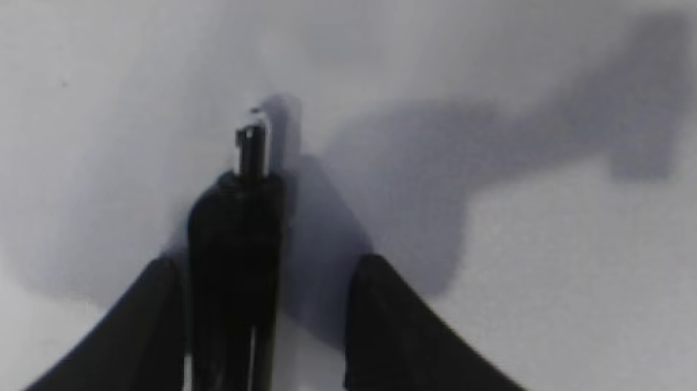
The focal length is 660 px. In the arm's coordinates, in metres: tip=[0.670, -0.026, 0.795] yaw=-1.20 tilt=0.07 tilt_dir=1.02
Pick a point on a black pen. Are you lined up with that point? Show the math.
Black pen: pixel (236, 313)
Going straight down, the gripper lands at: (261, 275)
Offset right in the image ≈ -0.004 m
Offset up in the image ≈ 0.001 m
Image right, in the arm's axes = (cos(yaw), sin(yaw)) = (cos(-1.20), sin(-1.20)) = (0.362, -0.932)
Image up, in the arm's axes = (-sin(yaw), cos(yaw)) = (0.932, 0.362)
Move = offset right × image right + offset up × image up = -0.004 × (0.362, -0.932) + 0.001 × (0.932, 0.362) = (-0.001, 0.004) m
New position = tip + move = (0.670, -0.026) + (-0.001, 0.004) = (0.669, -0.022) m
Distance to move = √((-0.001)² + 0.004²) = 0.004 m
Lined up (within 0.02 m)? 0.004 < 0.02, so yes
